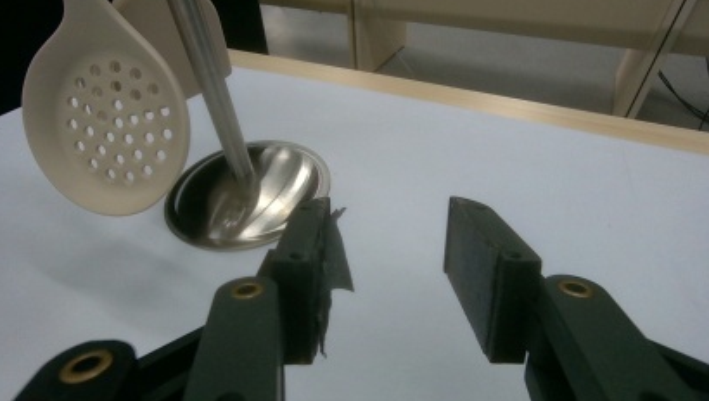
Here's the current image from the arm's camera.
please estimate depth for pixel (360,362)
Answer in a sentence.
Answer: As far as I can tell, pixel (360,362) is 22.1 centimeters from the camera.
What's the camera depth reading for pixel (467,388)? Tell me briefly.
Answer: The camera sees pixel (467,388) at a depth of 20.7 centimeters.
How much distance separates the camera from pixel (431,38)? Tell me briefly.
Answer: Pixel (431,38) appears at a camera distance of 243.1 centimeters.
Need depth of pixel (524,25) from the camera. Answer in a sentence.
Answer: From where the picture was taken, pixel (524,25) is about 150.9 centimeters away.
